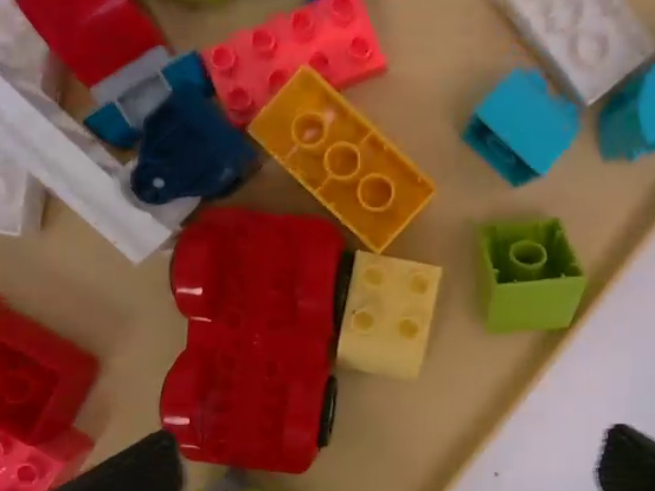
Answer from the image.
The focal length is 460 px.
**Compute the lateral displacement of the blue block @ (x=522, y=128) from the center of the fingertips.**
right by 1.8 inches

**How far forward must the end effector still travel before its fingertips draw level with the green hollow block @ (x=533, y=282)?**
around 2.9 inches

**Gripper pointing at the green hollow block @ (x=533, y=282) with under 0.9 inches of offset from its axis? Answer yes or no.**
no

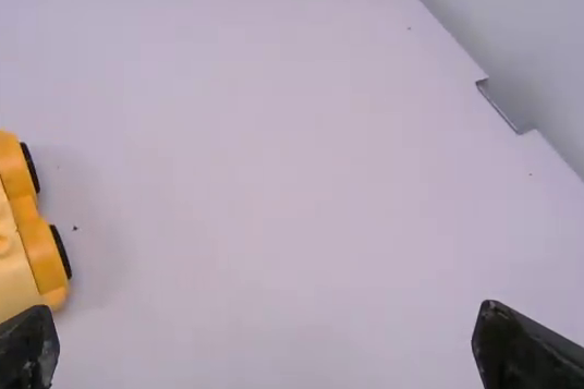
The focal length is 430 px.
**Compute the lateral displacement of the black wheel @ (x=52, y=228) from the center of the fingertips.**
left by 3.7 inches

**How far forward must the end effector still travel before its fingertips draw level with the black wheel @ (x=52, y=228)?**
around 3.4 inches

